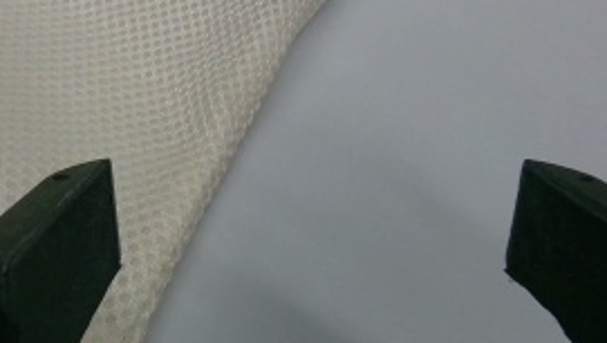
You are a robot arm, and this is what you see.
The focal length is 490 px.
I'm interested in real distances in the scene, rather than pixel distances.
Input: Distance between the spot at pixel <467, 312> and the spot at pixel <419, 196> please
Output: 4.1 cm or so.
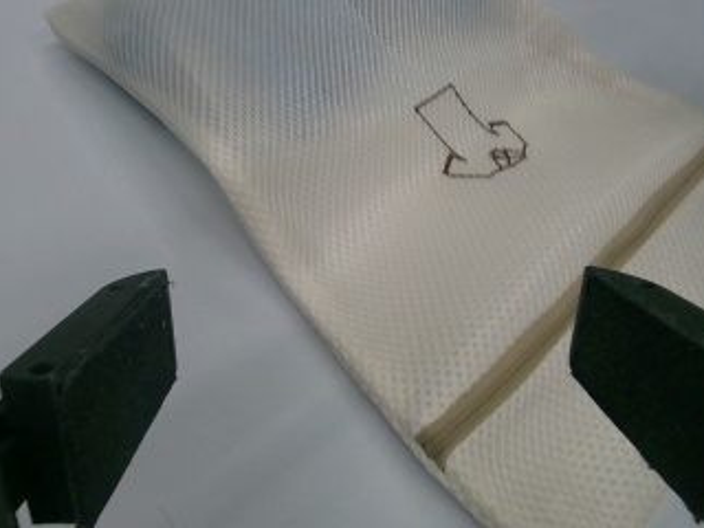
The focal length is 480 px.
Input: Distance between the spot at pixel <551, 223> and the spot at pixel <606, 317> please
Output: 15.5 cm or so.
